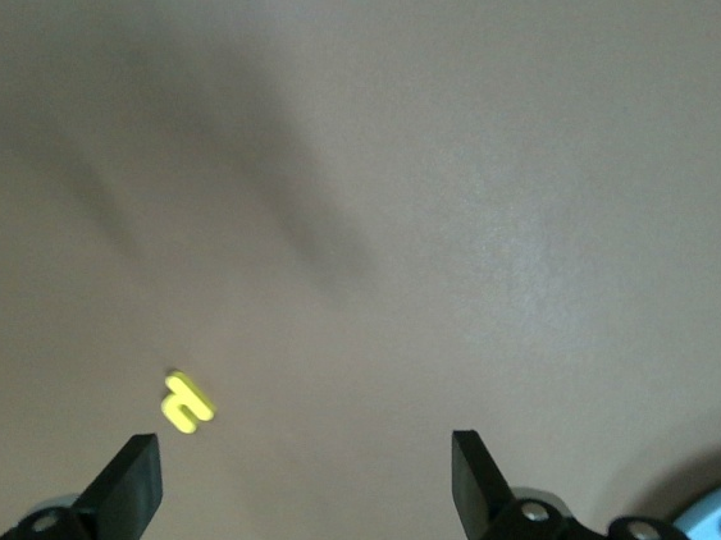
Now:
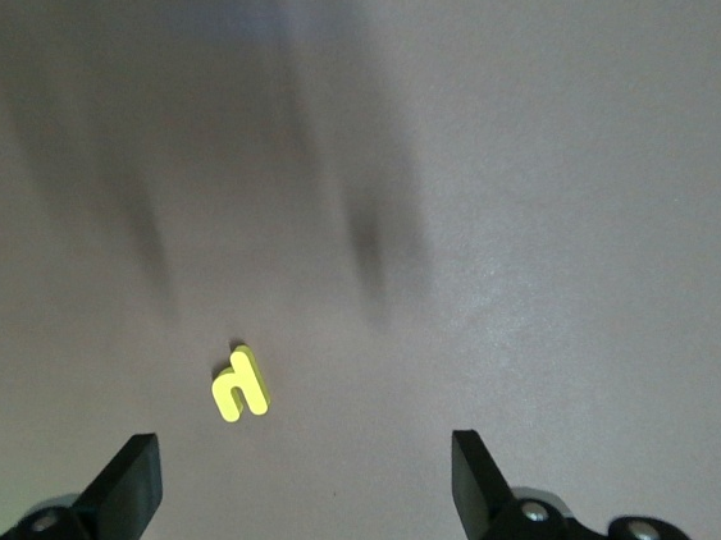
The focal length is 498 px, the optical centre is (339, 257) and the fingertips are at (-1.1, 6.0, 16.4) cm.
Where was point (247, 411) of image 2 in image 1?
[197, 421]
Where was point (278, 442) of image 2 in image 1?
[231, 450]
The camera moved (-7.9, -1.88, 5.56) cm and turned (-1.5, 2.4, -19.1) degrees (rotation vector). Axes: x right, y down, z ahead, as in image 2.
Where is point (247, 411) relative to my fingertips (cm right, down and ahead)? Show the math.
Same point in image 1: (197, 421)
Lens distortion: small
Corrected for the turn = (197, 421) rotated by (1.5, -2.4, 19.1) degrees = (131, 350)
Shift in x = 131 - 247 = -116 px
Pixels from centre = 131 - 339 = -208 px
Depth = (focal length * move right - pixels from centre * move ahead) / shift = (498 * (-7.9) - (-208) * 5.56) / (-116) = (-3934.2 - (-1156.48)) / (-116) = -2777.72 / (-116) = 23.9 cm
Right of the camera = (x - centre x) * depth / focal length = (247 - 339) * 23.9 / 498 = -4.4 cm
Down from the camera = (y - centre y) * depth / focal length = (411 - 257) * 23.9 / 498 = 7.4 cm
Offset = (right, down, depth) - fingertips = (-4.4, 7.4, 23.9) - (-1.1, 6.0, 16.4) = (-3.3, 1.4, 7.5) cm
Between the fingers? no
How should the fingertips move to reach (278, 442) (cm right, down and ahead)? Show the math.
Same point in image 1: (231, 450)
Lens distortion: small
Corrected for the turn = (231, 450) rotated by (1.5, -2.4, 19.1) degrees = (155, 388)
Shift in x = 155 - 278 = -123 px
Pixels from centre = 155 - 339 = -184 px
Depth = (focal length * move right - pixels from centre * move ahead) / shift = (498 * (-7.9) - (-184) * 5.56) / (-123) = (-3934.2 - (-1023.04)) / (-123) = -2911.16 / (-123) = 23.7 cm
Right of the camera = (x - centre x) * depth / focal length = (278 - 339) * 23.7 / 498 = -2.9 cm
Down from the camera = (y - centre y) * depth / focal length = (442 - 257) * 23.7 / 498 = 8.8 cm
Offset = (right, down, depth) - fingertips = (-2.9, 8.8, 23.7) - (-1.1, 6.0, 16.4) = (-1.8, 2.8, 7.3) cm
Between the fingers? no
